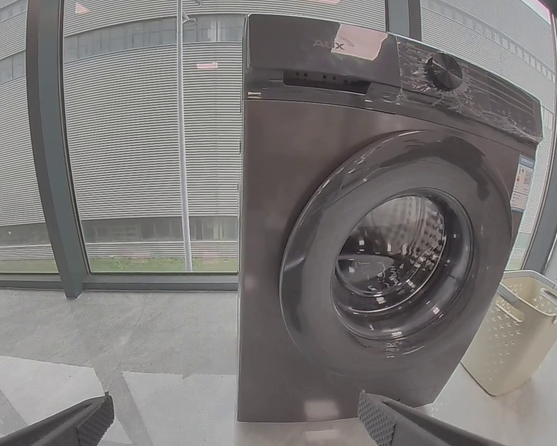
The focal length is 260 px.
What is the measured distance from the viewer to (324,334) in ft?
1.570

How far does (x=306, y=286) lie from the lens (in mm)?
428

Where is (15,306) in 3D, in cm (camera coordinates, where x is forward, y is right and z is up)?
(82.2, -124.1, -35.6)

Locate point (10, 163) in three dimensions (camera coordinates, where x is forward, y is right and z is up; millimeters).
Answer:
(858, -1244, 351)

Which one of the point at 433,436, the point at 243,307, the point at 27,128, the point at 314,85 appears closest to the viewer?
the point at 433,436

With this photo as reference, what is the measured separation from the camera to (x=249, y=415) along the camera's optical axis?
1.768 feet

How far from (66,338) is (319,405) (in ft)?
3.011

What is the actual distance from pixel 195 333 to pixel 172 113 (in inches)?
34.77

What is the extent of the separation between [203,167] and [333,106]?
828mm

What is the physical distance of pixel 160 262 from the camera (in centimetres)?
117.5

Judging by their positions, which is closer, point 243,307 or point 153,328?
point 243,307

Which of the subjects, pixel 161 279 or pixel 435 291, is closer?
pixel 435 291

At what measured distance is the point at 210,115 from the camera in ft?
3.373

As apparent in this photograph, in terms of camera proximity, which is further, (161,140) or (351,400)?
(161,140)

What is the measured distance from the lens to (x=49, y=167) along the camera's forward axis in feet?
2.676

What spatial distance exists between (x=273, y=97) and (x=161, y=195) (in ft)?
2.940

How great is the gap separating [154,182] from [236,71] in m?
0.577

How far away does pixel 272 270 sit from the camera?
418mm

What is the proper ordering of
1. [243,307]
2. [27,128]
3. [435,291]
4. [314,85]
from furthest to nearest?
1. [27,128]
2. [435,291]
3. [243,307]
4. [314,85]

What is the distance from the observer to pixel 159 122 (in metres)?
0.997

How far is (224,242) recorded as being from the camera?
1.199 meters

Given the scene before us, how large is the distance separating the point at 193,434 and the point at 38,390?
528mm

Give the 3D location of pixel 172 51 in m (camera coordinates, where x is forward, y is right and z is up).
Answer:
(0.922, -0.393, 0.705)
